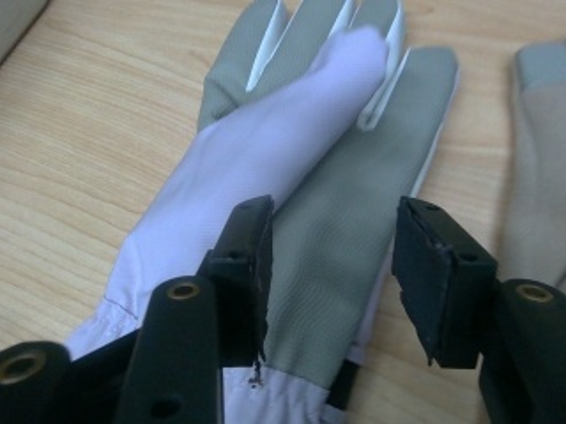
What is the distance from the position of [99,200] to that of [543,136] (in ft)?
0.68

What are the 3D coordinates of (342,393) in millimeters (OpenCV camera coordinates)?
(17, 53, 111)

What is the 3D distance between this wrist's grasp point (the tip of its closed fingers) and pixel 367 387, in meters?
0.07

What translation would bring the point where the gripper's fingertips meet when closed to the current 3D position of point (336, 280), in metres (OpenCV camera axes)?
(0.004, 0.015, 0.007)

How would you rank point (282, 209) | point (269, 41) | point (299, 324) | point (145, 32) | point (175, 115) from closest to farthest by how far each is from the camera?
1. point (299, 324)
2. point (282, 209)
3. point (269, 41)
4. point (175, 115)
5. point (145, 32)

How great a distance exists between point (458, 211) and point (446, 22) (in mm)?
105

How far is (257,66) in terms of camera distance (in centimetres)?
17.8

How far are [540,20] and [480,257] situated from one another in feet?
0.58

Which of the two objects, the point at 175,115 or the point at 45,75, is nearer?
the point at 175,115

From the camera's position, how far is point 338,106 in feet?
0.37

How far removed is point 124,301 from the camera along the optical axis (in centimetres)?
13.4

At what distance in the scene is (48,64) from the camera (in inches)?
9.62

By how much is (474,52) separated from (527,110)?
0.150 ft

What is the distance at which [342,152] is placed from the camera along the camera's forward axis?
0.14 meters

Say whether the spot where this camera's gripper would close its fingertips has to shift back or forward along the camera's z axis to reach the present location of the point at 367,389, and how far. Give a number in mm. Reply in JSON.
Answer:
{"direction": "forward", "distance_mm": 31}

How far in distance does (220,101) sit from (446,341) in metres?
0.15

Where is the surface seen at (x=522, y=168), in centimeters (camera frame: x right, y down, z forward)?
(10.0, -1.8, 15.5)

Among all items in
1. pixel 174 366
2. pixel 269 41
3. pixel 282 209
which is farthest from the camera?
pixel 269 41

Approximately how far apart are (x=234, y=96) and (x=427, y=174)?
94mm

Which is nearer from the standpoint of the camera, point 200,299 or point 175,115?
point 200,299

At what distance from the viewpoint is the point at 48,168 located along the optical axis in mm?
214

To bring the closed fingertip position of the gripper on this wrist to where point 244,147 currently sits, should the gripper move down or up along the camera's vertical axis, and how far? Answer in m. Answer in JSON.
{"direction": "up", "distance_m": 0.025}

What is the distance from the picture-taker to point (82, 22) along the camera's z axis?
253 mm

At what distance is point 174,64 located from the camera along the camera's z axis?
22.3cm

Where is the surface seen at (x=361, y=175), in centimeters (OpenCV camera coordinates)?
(2.8, -1.3, 13.6)

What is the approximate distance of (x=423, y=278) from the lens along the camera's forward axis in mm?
82

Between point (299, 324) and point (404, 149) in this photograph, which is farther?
point (404, 149)
